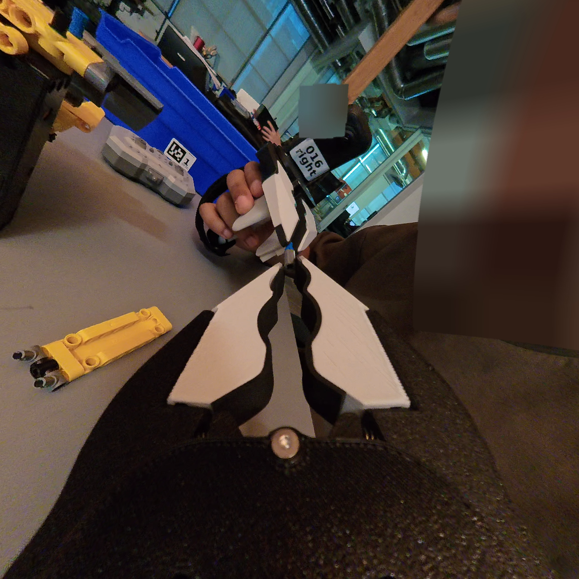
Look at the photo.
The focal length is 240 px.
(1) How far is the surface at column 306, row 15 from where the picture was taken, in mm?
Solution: 4278 millimeters.
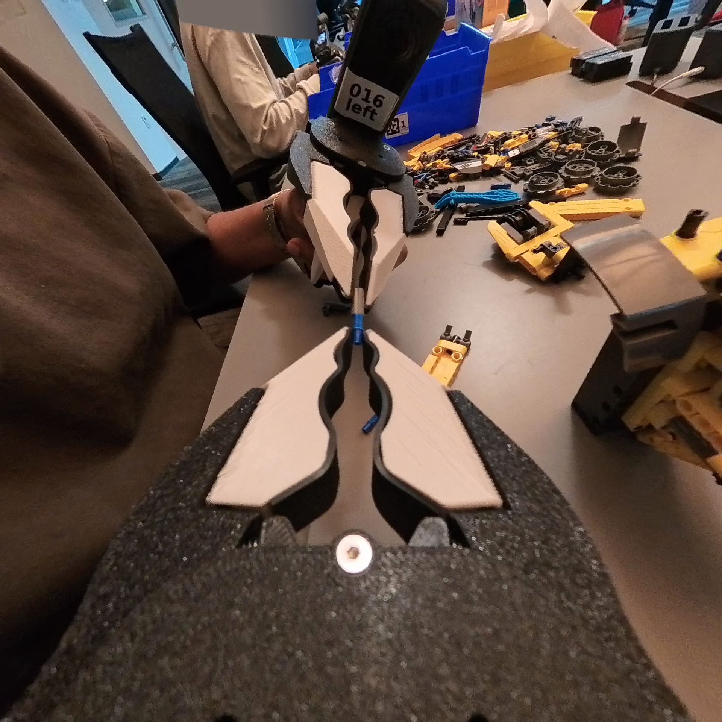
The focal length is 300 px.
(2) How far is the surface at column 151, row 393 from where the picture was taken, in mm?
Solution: 270 millimeters.
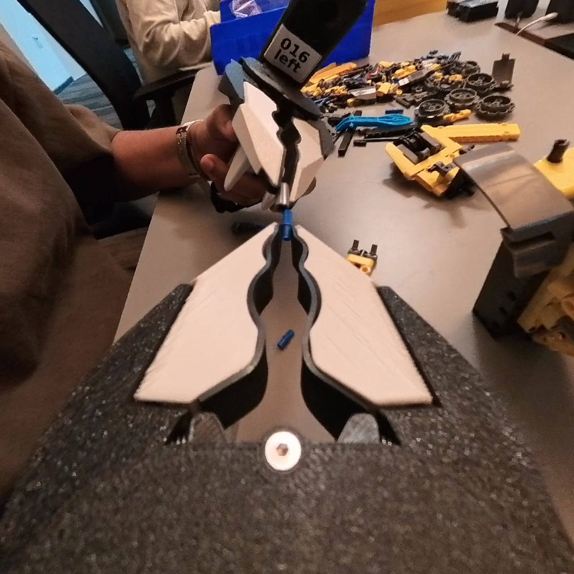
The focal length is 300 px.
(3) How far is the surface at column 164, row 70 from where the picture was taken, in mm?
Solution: 877 millimeters.
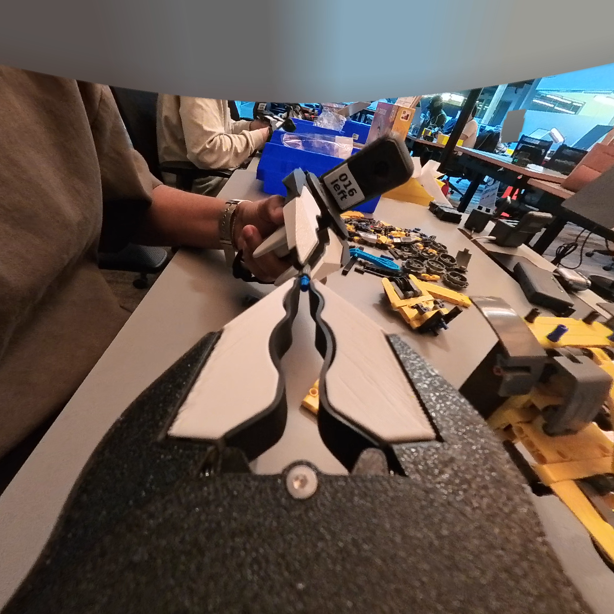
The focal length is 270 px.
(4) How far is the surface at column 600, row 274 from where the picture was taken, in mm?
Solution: 2849 millimeters.
